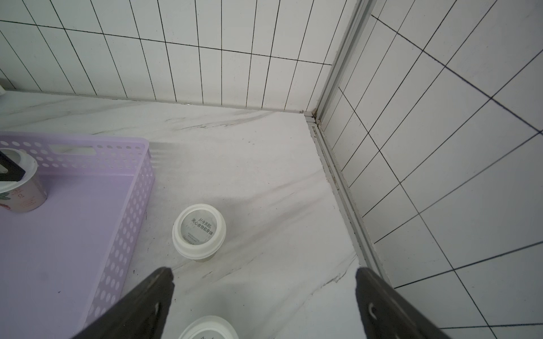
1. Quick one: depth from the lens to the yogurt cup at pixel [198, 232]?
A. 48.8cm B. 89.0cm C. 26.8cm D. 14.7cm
C. 26.8cm
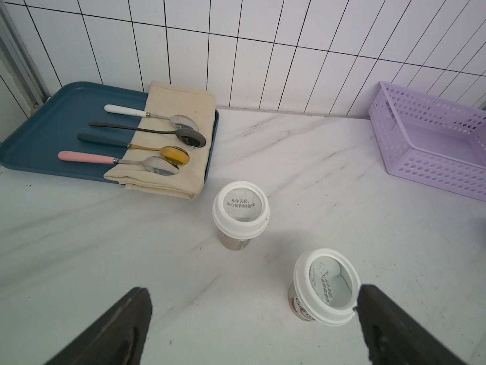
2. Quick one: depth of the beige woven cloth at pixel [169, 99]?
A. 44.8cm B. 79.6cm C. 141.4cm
A. 44.8cm
